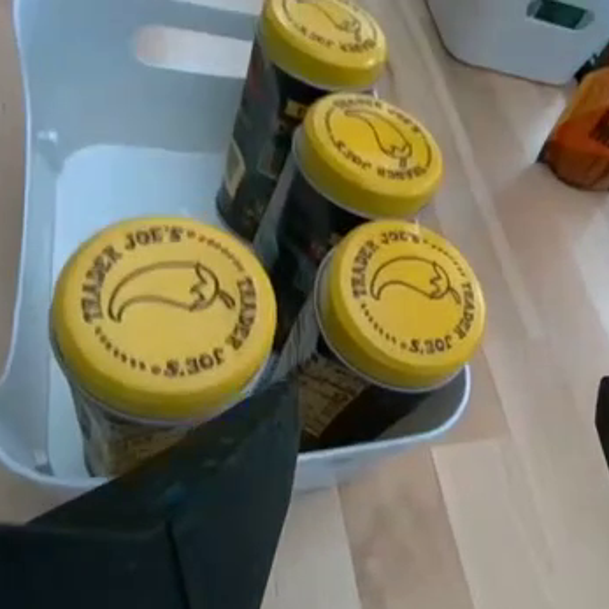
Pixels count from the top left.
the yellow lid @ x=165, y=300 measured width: 2 inches
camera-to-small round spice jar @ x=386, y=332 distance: 6 inches
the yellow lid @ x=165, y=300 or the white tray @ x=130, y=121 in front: The yellow lid
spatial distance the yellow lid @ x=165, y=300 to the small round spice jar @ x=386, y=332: 2 inches
